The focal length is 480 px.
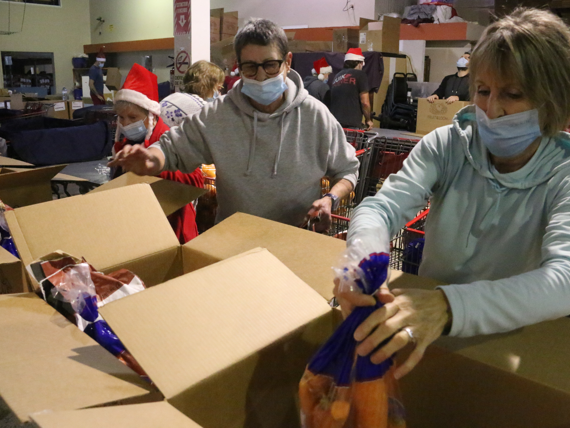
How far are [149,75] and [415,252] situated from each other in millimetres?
1995

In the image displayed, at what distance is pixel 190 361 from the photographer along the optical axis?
33.7 inches

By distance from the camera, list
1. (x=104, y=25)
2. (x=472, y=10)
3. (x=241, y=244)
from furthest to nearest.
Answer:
1. (x=104, y=25)
2. (x=472, y=10)
3. (x=241, y=244)

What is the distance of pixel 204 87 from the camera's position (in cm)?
367

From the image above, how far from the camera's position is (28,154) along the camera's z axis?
6863mm

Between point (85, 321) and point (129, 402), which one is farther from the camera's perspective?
point (85, 321)

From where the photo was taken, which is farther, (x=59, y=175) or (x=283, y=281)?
(x=59, y=175)

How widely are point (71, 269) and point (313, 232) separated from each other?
0.67m

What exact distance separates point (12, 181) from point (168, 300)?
171cm

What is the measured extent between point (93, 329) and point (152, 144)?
1.15 metres

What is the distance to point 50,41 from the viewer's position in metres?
15.6

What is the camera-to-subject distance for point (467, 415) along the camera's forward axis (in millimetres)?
935

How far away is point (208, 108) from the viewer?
2.06m

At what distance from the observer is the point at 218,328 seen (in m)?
0.94

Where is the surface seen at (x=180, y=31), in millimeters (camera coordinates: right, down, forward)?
(-1252, -2178, 5776)

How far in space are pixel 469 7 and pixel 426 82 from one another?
5.25 ft

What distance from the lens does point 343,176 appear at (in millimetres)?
2116

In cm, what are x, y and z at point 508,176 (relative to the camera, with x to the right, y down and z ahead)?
(53, -9, 113)

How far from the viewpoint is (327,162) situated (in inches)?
81.5

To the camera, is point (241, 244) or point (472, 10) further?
point (472, 10)

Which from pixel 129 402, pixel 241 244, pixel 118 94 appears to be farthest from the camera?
pixel 118 94

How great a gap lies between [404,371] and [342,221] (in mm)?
1551

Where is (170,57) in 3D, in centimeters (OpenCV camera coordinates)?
(-157, -214, 661)
